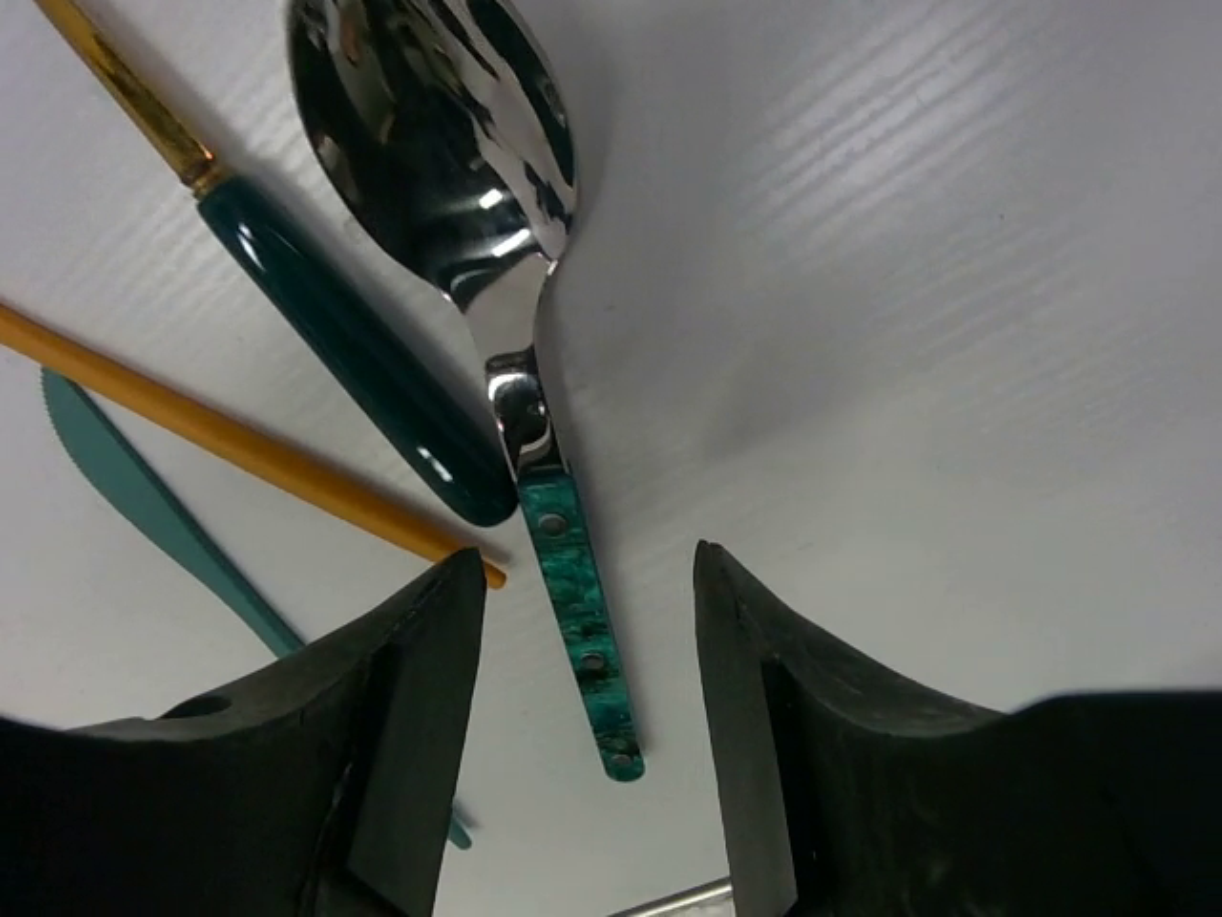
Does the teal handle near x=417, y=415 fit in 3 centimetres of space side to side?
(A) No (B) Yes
B
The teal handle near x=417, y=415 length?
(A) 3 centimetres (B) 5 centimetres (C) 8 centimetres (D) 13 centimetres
C
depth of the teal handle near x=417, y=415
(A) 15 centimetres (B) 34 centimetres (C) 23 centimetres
A
